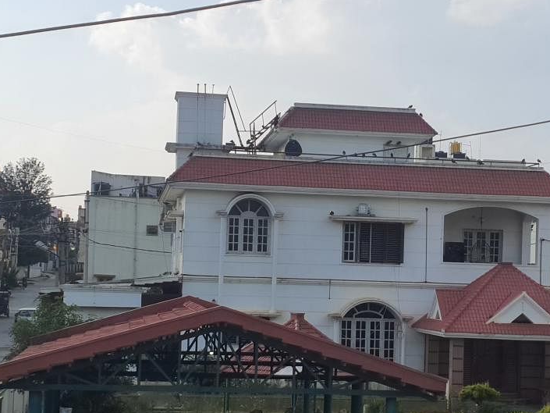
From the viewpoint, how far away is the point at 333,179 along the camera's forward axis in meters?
32.0

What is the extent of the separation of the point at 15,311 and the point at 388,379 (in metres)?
59.4

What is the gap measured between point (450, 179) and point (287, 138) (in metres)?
9.25

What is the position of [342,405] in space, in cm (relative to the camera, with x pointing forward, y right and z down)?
(2676, 178, 524)

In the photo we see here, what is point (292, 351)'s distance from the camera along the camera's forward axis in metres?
14.8

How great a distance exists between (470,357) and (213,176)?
31.3 ft

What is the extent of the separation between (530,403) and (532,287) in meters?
3.46

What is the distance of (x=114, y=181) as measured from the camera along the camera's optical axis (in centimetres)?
6593

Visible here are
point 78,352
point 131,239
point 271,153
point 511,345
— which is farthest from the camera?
point 131,239

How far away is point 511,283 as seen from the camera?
30.5 metres

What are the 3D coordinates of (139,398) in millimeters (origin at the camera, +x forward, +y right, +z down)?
(28225, -3702, 5253)

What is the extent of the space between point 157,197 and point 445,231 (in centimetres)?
2889

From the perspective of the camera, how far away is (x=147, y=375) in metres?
19.6

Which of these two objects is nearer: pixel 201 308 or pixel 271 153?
pixel 201 308

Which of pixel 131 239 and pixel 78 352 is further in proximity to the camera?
pixel 131 239

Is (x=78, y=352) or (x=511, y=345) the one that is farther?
(x=511, y=345)

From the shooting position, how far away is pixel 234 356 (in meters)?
17.7

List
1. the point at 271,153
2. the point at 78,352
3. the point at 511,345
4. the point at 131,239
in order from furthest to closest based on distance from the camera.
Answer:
the point at 131,239, the point at 271,153, the point at 511,345, the point at 78,352

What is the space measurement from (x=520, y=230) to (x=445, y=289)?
3308 millimetres

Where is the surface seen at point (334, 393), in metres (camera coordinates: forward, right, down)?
(14.94, 0.87, 2.75)

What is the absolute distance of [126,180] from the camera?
66500mm

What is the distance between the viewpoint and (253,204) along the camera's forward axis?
105 ft

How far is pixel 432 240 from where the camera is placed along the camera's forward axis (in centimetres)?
3205
